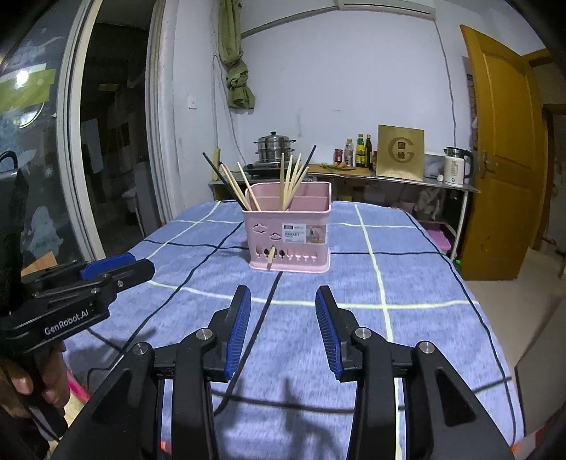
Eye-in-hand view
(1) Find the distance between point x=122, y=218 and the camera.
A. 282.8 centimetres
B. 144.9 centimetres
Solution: A. 282.8 centimetres
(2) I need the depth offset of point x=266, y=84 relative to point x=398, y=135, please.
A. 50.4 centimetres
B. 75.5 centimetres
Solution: A. 50.4 centimetres
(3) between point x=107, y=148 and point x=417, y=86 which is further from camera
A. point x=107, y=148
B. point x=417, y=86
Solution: A. point x=107, y=148
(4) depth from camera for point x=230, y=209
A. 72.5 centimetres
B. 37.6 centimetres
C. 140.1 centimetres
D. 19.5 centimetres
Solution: A. 72.5 centimetres
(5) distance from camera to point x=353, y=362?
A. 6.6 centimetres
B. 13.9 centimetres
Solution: A. 6.6 centimetres
